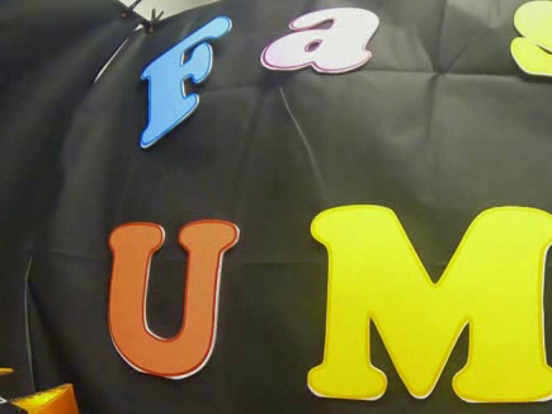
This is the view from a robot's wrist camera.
Which is the far one, the spot at x=512, y=301 or the spot at x=368, y=64?
Answer: the spot at x=368, y=64
which one closer to camera, the spot at x=329, y=34 or the spot at x=523, y=379?
Answer: the spot at x=523, y=379
From where this photo was taken, how far away is the spot at x=522, y=1? (in mm)
Answer: ~633 mm
